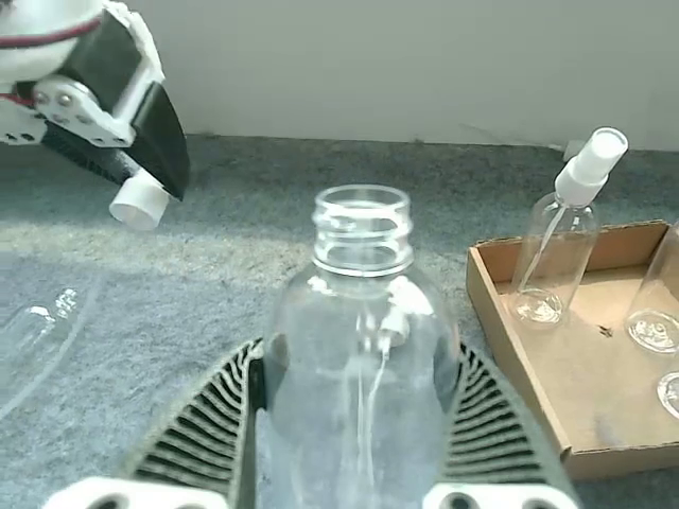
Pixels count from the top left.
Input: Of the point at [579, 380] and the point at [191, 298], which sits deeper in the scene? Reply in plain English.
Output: For the point at [579, 380] versus the point at [191, 298], the deeper object is the point at [191, 298].
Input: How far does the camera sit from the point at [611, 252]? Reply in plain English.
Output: The camera sees the point at [611, 252] at a depth of 360 millimetres.
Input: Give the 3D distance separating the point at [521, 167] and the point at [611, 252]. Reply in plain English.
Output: The point at [611, 252] lies at a distance from the point at [521, 167] of about 146 millimetres.
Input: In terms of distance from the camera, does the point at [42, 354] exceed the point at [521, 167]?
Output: No.
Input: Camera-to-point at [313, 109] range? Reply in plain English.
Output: In camera coordinates, the point at [313, 109] has a depth of 517 millimetres.
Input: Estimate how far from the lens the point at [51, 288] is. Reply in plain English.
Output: The camera depth at the point at [51, 288] is 388 millimetres.
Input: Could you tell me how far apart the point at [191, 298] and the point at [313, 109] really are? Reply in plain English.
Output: The estimated distance from the point at [313, 109] to the point at [191, 298] is 254 millimetres.
